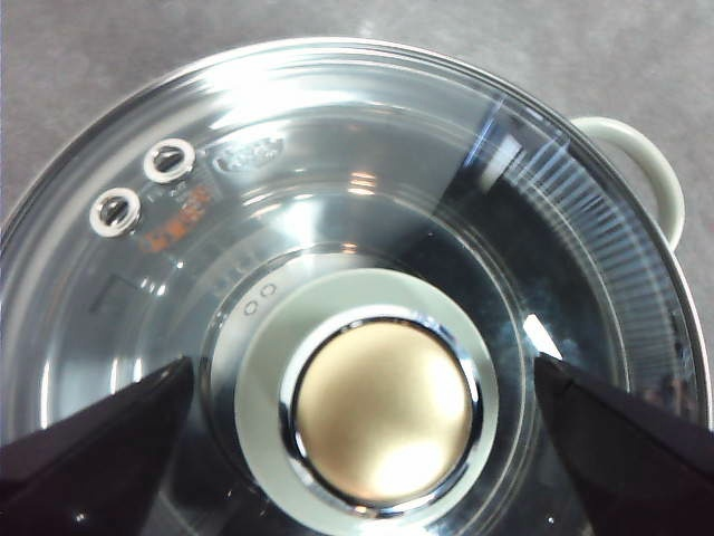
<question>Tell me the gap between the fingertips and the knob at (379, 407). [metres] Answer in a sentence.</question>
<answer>From the end effector fingertips to the knob at (379, 407) it is 0.021 m.</answer>
